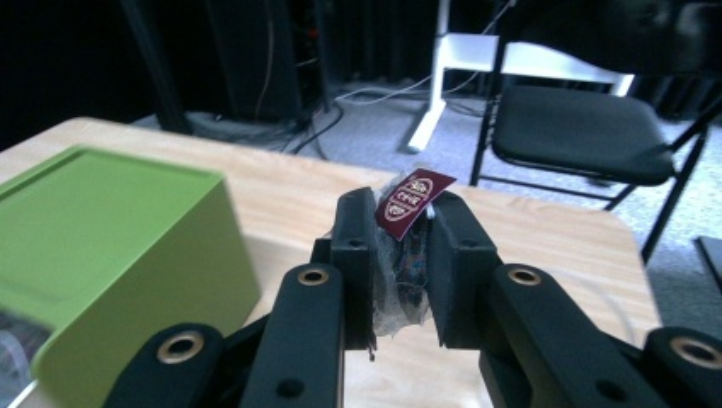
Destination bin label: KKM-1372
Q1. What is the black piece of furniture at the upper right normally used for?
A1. Sitting on

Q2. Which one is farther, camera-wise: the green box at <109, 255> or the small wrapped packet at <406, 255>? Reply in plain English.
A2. Seen from the camera, of the green box at <109, 255> and the small wrapped packet at <406, 255> the further one is the green box.

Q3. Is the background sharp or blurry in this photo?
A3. Somewhat blurry

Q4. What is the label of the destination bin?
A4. KKM-1372

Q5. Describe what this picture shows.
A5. A black gripper holds a small plastic-wrapped item with a dark red label above a light wooden table, with a green box on the left and a black folding chair behind.

